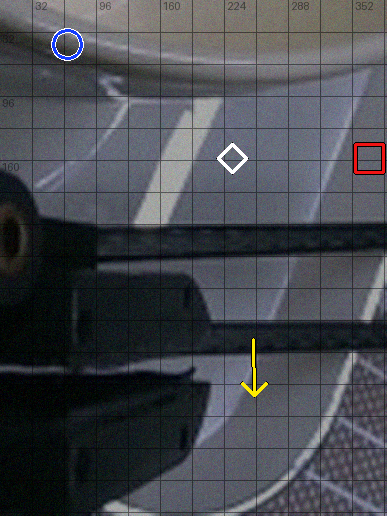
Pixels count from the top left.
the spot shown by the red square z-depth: 16.3cm
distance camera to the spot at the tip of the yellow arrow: 14.9cm
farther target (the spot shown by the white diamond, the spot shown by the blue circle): The spot shown by the white diamond
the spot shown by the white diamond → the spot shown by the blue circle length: 8.8cm
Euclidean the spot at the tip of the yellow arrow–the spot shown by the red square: 5.1cm
